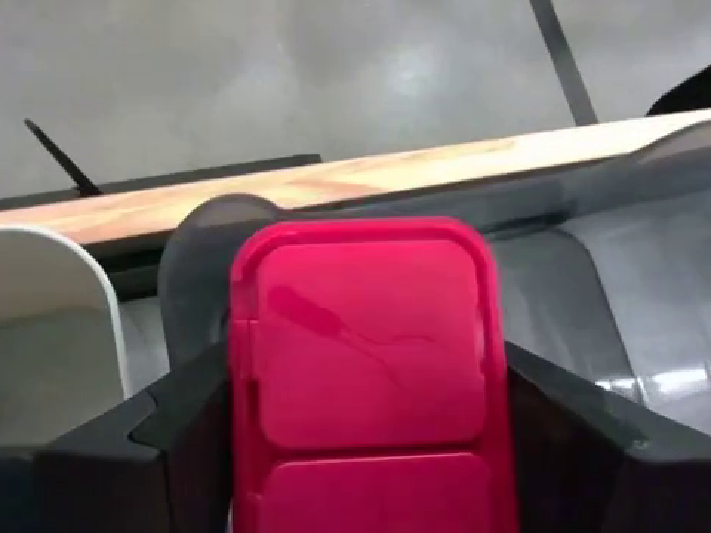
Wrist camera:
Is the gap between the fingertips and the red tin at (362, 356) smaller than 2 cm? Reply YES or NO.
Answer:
NO
